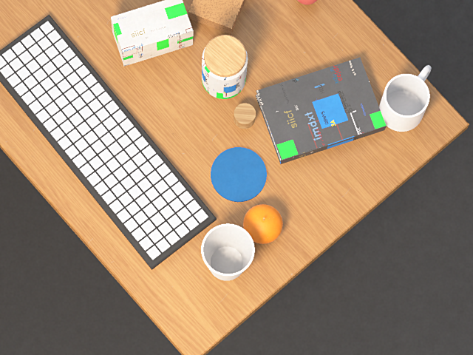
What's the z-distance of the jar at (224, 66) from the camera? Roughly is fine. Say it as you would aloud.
Two hundred eighty-nine centimetres.

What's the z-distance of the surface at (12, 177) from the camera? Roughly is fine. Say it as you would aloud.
Three hundred fifty-nine centimetres.

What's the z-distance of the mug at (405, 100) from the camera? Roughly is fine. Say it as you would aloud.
Three hundred one centimetres.

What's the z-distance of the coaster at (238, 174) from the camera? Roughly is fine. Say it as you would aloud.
Two hundred ninety-seven centimetres.

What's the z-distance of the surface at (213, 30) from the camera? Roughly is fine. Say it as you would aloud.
Three hundred four centimetres.

